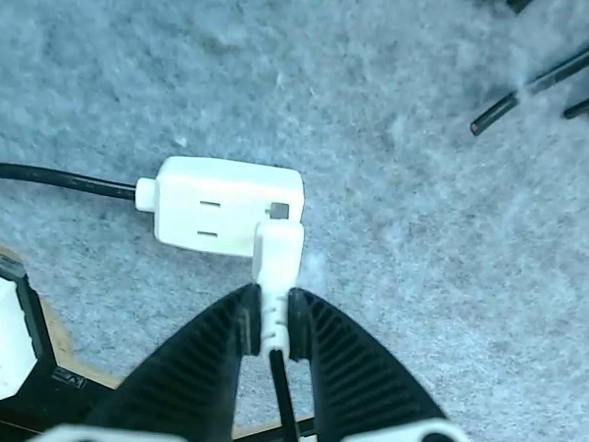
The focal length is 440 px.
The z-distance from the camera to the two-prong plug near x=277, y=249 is 13 centimeters.
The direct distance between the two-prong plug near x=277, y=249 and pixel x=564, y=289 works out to 13 centimeters.
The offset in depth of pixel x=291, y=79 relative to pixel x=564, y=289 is -4 centimeters.
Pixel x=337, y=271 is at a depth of 19 centimeters.
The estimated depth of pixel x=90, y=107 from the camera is 15 centimeters.
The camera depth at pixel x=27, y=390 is 22 centimeters.
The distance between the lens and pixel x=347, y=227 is 18 centimeters.
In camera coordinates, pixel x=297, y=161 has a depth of 16 centimeters.
